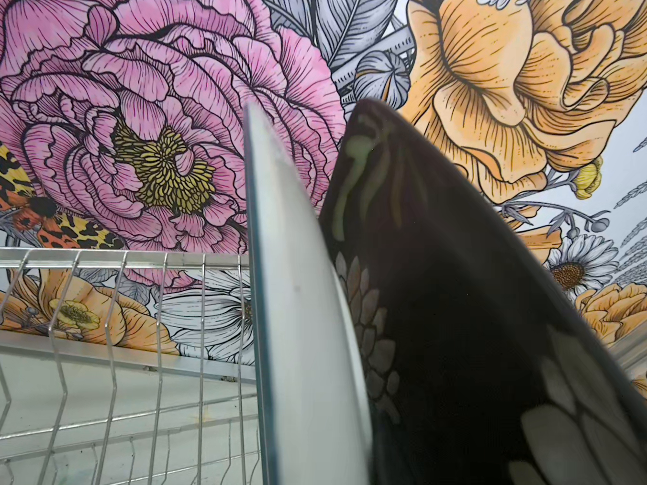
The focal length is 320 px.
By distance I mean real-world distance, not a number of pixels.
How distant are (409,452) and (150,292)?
43.8 centimetres

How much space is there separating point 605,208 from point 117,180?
540mm

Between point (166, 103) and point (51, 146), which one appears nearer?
point (166, 103)

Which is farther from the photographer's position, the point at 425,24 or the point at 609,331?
the point at 609,331

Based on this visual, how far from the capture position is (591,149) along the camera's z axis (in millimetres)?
305

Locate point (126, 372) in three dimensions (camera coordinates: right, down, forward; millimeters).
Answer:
(-276, 173, 487)

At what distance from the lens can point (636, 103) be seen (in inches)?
10.93

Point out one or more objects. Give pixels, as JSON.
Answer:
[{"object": "pale plate", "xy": [300, 339]}, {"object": "black square plate", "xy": [475, 339]}]

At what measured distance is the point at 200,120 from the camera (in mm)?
311

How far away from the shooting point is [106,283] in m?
0.442

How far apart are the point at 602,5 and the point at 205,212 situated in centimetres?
40.5

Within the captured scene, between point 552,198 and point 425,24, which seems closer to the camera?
point 425,24

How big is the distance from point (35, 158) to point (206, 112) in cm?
18.0

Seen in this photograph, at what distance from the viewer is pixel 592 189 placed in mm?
332

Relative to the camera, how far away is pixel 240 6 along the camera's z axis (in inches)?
10.09

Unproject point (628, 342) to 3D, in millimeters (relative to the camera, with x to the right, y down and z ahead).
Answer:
(502, 154, 481)

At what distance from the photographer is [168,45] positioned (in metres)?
0.276

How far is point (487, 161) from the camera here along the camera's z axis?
12.57 inches
